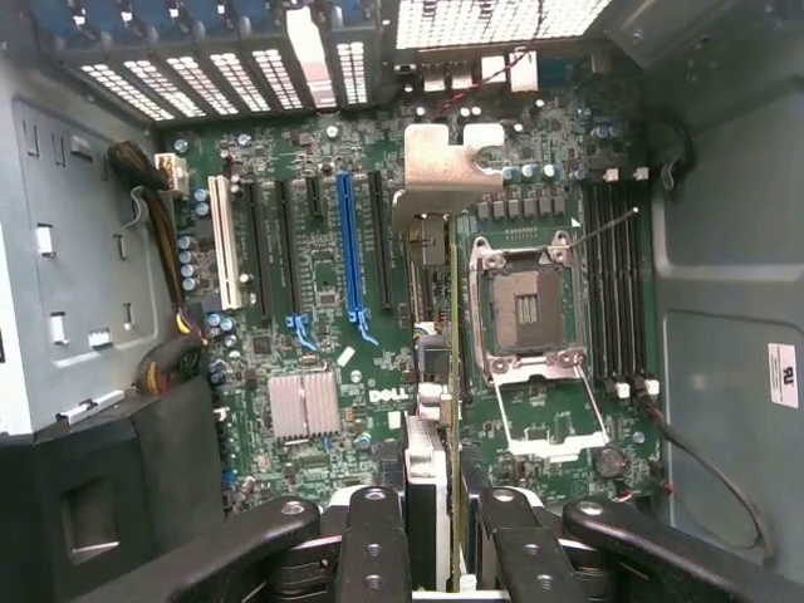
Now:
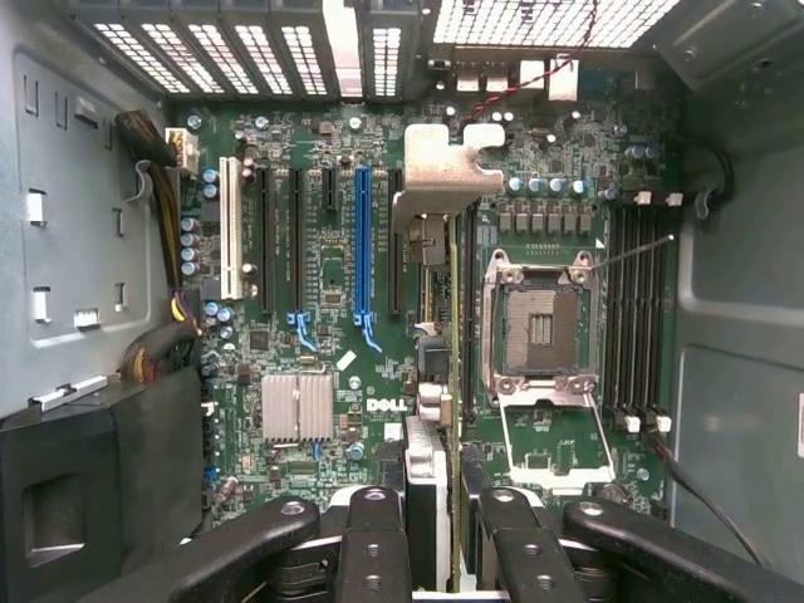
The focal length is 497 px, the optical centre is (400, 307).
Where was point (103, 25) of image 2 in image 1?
[89, 67]
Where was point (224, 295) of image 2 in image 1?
[225, 306]
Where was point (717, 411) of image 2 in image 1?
[702, 370]
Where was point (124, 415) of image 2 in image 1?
[144, 423]
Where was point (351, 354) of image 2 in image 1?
[349, 350]
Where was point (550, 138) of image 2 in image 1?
[518, 127]
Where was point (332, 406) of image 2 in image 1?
[337, 401]
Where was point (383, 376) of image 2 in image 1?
[382, 367]
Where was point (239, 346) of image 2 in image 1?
[243, 352]
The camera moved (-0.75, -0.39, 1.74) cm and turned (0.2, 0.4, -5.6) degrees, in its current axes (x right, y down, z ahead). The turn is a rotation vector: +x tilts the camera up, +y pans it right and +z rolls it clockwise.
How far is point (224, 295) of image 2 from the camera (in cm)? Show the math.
Match in image 1: (225, 306)
Lens distortion: small
Without the rotation = (225, 306) rotated by (-0.2, -0.4, 5.6) degrees = (222, 290)
Disparity in y = 290 - 295 = -5 px, too small to triangulate
Depth by eye ≈ 30.2 cm
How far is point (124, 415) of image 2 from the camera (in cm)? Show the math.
Match in image 1: (144, 423)
Lens distortion: small
Without the rotation = (144, 423) rotated by (-0.2, -0.4, 5.6) degrees = (129, 399)
Disparity in y = 399 - 415 = -16 px
Pixels from centre = 399 - 307 = 92 px
Depth = (focal length × move down - pixels from centre × move ahead) / disparity = (497 × (-0.39) - 92 × 1.74) / (-16) = (-193.83 - 160.08) / (-16) = -353.91 / (-16) = 22.1 cm
